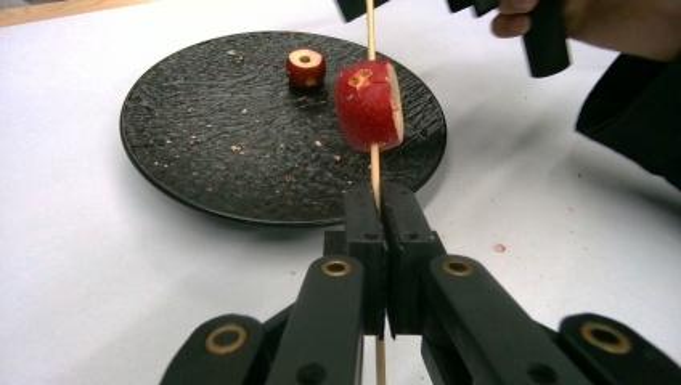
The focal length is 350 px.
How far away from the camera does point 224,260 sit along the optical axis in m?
0.18

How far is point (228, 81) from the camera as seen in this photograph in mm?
258

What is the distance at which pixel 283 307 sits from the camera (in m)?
0.16

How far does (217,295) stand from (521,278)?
15.8 centimetres

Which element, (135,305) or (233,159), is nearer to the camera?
(135,305)

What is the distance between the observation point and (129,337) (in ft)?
0.48

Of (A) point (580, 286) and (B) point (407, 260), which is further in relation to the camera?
(A) point (580, 286)

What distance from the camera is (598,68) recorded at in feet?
1.24

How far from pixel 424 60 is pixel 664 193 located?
0.731 ft

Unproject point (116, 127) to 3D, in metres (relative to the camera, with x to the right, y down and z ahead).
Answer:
(-0.150, -0.044, 0.231)

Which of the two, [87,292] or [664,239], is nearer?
[87,292]

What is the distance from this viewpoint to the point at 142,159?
18.3 cm

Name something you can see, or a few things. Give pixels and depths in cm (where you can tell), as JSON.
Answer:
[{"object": "threaded slice", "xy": [370, 105], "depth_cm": 9.6}, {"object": "skewer", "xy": [373, 172]}]

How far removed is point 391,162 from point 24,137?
22.9 cm

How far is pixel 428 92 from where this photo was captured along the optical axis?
262 millimetres

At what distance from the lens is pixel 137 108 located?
21.1cm

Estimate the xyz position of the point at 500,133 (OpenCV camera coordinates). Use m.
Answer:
(0.127, -0.047, 0.277)
